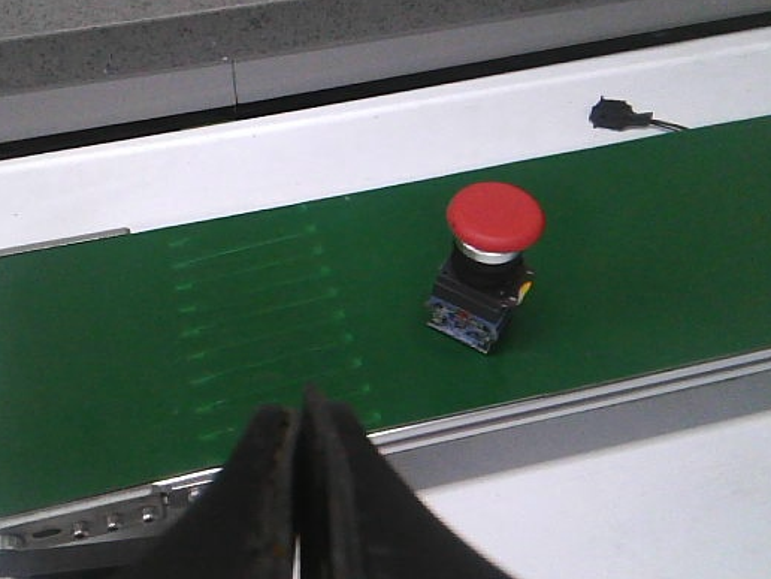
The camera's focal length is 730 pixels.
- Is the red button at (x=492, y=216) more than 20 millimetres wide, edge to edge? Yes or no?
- yes
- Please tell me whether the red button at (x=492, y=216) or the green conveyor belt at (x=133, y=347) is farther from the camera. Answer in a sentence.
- Measured from the camera, the farther of the red button at (x=492, y=216) and the green conveyor belt at (x=133, y=347) is the green conveyor belt.
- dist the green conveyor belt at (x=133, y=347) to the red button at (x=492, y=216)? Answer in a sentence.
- The straight-line distance between the green conveyor belt at (x=133, y=347) and the red button at (x=492, y=216) is 179 millimetres.
